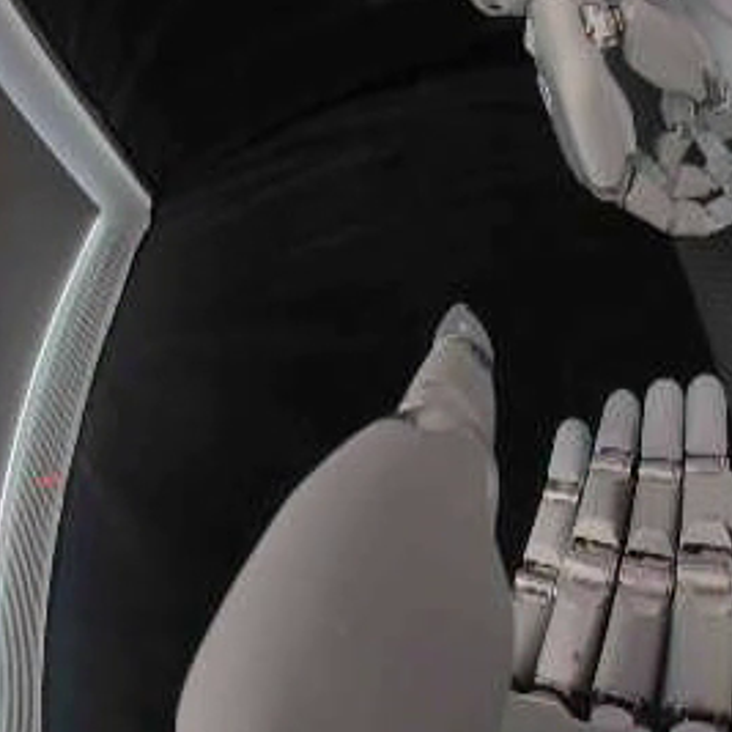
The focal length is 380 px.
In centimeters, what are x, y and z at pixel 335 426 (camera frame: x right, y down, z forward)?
(-6.3, 9.8, 77.9)

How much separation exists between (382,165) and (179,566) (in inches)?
40.11

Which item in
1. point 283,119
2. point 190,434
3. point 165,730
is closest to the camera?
point 165,730

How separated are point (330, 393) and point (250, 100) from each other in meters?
1.136

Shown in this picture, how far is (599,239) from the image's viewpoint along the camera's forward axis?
28.06 inches

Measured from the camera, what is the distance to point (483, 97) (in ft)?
3.543

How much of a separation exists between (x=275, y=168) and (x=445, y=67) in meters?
0.663

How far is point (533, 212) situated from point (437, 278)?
263 millimetres

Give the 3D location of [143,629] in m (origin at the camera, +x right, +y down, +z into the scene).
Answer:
(-0.612, 0.496, 0.805)

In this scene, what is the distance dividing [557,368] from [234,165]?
1.465 m

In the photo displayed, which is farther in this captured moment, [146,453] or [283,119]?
[283,119]

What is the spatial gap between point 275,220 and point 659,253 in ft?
3.505

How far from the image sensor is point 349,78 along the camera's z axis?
1305mm

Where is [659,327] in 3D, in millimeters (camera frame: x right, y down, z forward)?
(522, -84, 552)

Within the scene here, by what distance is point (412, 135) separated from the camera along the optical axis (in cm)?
111.2

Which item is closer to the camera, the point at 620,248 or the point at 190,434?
the point at 620,248

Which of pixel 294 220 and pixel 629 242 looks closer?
pixel 629 242

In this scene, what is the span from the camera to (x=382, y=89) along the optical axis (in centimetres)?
131.7

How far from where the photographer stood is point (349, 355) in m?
0.843

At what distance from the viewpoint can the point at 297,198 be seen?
1203 millimetres

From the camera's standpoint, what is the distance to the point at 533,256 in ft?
2.488

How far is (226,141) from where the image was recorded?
154.1cm

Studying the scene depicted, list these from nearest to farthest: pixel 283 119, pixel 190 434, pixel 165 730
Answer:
pixel 165 730
pixel 190 434
pixel 283 119
